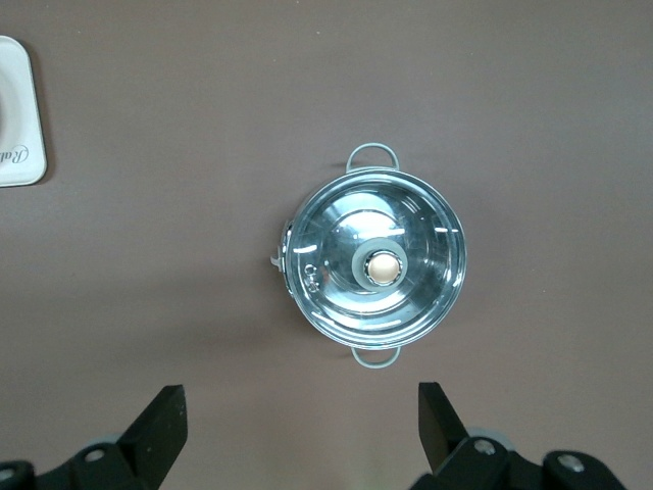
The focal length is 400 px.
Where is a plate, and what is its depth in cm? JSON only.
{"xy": [23, 163], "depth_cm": 61.3}
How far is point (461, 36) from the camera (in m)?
0.620
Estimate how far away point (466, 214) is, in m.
0.650
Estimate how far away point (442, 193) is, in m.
0.646
